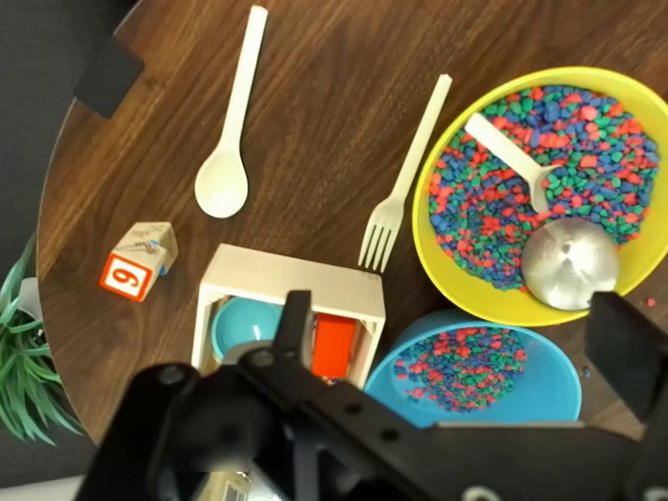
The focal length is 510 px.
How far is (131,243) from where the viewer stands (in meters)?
0.36

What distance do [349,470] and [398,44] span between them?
0.31 metres

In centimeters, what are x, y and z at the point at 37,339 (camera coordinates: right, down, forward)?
(-56.8, 17.1, 100.2)

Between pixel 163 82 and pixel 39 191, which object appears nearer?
pixel 163 82

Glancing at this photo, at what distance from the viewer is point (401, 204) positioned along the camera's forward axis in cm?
38.0

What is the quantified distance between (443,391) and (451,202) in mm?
204

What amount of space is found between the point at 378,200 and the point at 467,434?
12.07 inches

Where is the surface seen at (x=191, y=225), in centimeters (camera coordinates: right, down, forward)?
(-11.0, -2.0, 40.0)

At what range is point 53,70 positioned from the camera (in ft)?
3.09

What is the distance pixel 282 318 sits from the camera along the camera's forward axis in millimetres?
137

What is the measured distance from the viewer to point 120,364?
0.47 m

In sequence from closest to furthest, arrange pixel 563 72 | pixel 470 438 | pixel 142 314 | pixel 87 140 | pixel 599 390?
pixel 470 438 → pixel 563 72 → pixel 87 140 → pixel 142 314 → pixel 599 390

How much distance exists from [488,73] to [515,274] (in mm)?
146

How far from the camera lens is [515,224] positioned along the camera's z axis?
0.38 metres

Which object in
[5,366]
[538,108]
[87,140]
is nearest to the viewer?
[538,108]

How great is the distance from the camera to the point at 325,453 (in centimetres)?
9.5

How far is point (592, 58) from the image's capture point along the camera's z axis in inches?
13.31

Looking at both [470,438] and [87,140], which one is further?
[87,140]

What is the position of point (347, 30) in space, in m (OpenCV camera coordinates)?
(0.009, -0.144, 0.334)

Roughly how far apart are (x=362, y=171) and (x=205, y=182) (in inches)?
4.56

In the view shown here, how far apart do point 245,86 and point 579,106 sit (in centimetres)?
21.6

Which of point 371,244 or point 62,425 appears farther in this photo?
point 62,425

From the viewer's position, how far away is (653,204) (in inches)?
13.19
